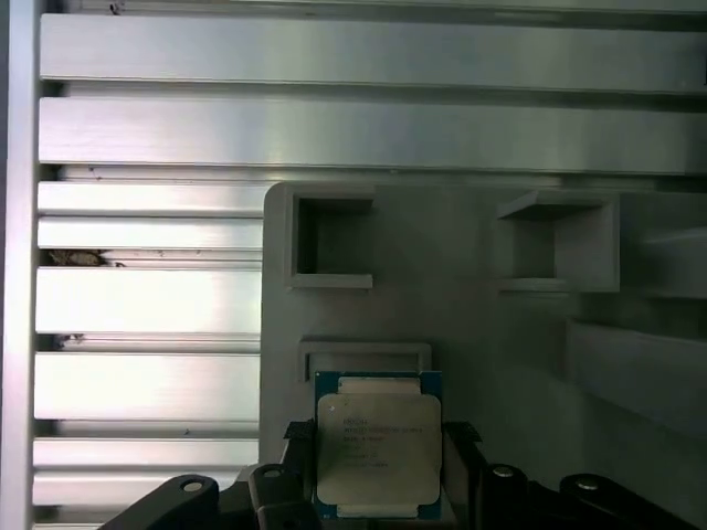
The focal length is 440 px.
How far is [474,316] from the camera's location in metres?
0.200

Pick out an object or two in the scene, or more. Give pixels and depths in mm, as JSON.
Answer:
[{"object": "grey tray", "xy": [497, 353], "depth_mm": 200}, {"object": "cpu", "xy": [378, 447], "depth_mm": 143}]

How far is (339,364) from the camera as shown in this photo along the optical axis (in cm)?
18.7

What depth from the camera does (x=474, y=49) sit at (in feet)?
0.684

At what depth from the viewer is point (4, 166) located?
20.2 cm

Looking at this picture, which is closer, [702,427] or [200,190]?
[702,427]

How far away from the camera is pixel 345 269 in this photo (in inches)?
7.83

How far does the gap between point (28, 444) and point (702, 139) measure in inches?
13.88

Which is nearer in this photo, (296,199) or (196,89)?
(296,199)

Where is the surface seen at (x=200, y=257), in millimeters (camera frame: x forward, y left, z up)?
(205, 72, 6)

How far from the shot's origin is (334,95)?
207 mm

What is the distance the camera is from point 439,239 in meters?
0.200

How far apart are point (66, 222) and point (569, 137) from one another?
24.3cm

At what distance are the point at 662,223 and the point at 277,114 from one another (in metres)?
0.188

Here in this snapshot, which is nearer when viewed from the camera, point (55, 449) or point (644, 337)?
point (644, 337)

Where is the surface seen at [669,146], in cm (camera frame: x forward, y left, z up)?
(21.1, -15.5, 6.1)

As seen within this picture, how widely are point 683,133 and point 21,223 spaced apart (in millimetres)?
319

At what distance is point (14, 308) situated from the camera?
20.0cm
